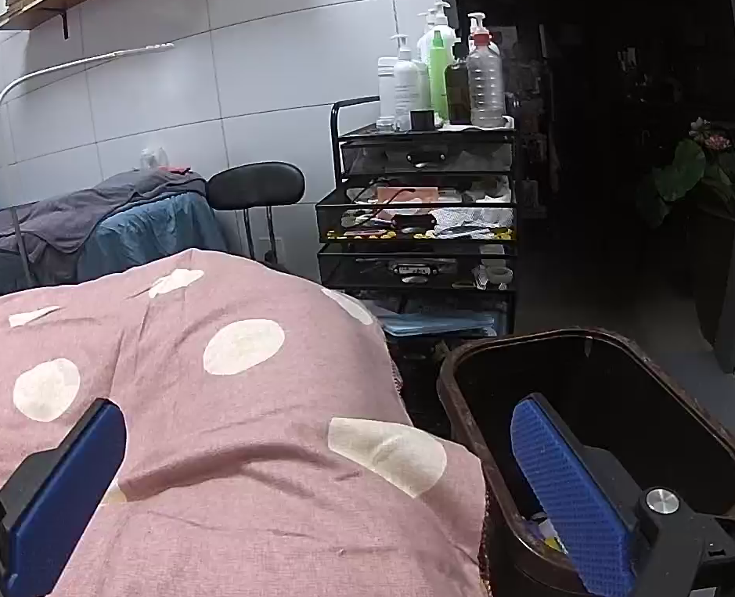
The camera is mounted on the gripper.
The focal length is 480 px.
Is the surface at (x=373, y=83) or is the surface at (x=379, y=179) the farther one from the camera?
The surface at (x=373, y=83) is the farther one.
Is the surface at (x=0, y=375) or is the surface at (x=367, y=22) the farther one from the camera?
The surface at (x=367, y=22) is the farther one.
Is the surface at (x=172, y=60) or is the surface at (x=489, y=41) the farther one from the camera?
The surface at (x=172, y=60) is the farther one.
Is the surface at (x=668, y=271) in excess of 100 cm from the lens? (yes/no)
yes
